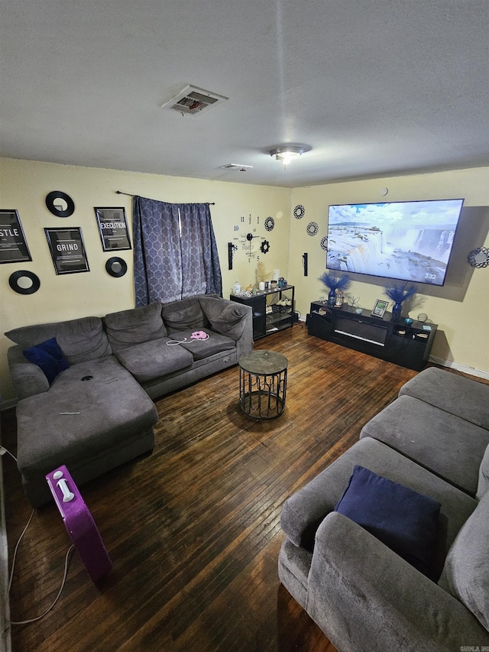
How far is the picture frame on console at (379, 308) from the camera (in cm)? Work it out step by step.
Edges: (382, 300), (377, 317)
True span ≈ 26.4 cm
Span in pixels = √((382 − 377)² + (317 − 300)²) = 18 px
Focal length ≈ 270 px
Depth = focal length × true span / span in pixels = 270 × 26.4 / 18 = 396.0 cm
